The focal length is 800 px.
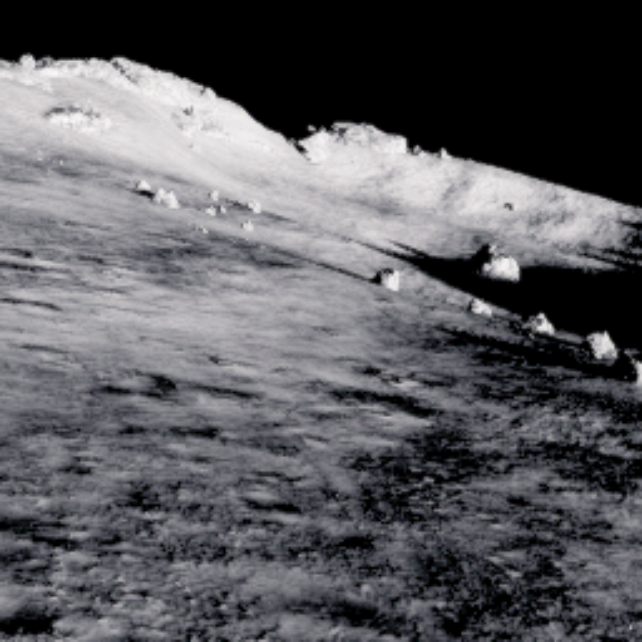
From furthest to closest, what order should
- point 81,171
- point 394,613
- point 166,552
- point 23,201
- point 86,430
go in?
1. point 81,171
2. point 23,201
3. point 86,430
4. point 394,613
5. point 166,552

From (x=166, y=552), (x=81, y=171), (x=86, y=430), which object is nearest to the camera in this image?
(x=166, y=552)

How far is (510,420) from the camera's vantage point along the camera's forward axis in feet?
80.2

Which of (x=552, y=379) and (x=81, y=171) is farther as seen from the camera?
(x=81, y=171)

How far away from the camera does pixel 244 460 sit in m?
13.9

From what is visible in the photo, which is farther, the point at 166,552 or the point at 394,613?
the point at 394,613

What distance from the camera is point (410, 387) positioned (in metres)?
24.9

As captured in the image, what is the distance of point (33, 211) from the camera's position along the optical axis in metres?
36.7

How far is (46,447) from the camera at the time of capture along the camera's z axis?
1154cm

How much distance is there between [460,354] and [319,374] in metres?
11.9

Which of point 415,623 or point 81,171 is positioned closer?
point 415,623

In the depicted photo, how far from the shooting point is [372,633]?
9.52 meters

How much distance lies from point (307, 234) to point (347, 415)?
188 feet

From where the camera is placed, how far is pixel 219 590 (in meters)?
9.16

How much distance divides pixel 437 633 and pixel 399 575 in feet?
4.49

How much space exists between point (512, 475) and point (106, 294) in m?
12.6

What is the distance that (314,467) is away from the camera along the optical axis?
14.7 meters

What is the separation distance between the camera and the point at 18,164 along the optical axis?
5979 centimetres

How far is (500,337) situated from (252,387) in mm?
23866

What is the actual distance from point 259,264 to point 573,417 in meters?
19.8

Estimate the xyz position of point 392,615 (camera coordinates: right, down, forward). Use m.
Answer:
(0.68, 3.35, 10.15)

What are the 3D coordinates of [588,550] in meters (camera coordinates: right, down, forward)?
(4.23, 3.75, 15.36)

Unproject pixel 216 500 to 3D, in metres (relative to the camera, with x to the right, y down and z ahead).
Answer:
(-1.60, 2.54, 11.83)
